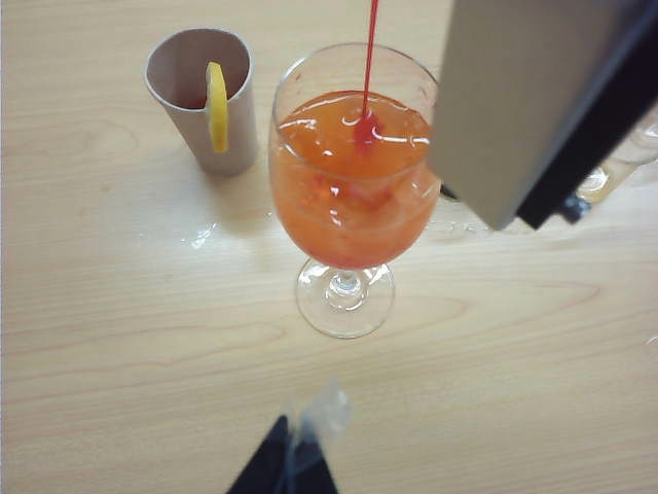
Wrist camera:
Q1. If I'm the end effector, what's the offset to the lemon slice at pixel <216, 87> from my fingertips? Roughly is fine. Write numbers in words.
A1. Left: sixty-four millimetres / up: twenty-eight millimetres / forward: two hundred twenty-one millimetres.

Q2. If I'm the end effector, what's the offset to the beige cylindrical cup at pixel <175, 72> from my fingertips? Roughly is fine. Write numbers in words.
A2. Left: one hundred thirteen millimetres / up: twenty-five millimetres / forward: two hundred ninety-seven millimetres.

